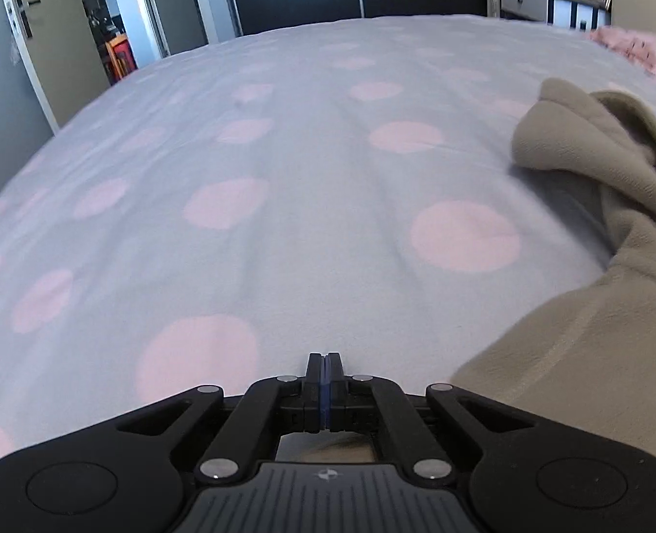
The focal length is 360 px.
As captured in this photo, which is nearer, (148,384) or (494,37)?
(148,384)

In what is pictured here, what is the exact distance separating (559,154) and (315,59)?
53.9 cm

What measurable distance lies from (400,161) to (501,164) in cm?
9.4

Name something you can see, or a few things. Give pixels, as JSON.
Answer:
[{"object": "hoodie", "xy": [617, 340]}, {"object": "door", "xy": [33, 38]}]

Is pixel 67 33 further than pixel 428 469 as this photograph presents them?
Yes

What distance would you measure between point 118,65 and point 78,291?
3554 millimetres

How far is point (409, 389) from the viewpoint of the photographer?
0.164 m

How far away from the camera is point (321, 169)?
12.27 inches

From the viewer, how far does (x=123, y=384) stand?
0.596 feet

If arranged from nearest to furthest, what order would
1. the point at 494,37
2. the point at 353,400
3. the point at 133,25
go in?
the point at 353,400, the point at 494,37, the point at 133,25

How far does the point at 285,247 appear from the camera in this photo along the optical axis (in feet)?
0.812

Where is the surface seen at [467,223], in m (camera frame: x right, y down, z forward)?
(0.099, -0.031, 0.243)

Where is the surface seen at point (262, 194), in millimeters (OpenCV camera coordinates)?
(-55, -60, 297)

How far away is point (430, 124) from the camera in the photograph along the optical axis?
357mm

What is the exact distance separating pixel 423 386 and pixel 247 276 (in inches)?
5.09

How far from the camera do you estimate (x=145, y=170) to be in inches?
14.75

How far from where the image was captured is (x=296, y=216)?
0.270 m

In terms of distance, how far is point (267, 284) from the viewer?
224 mm
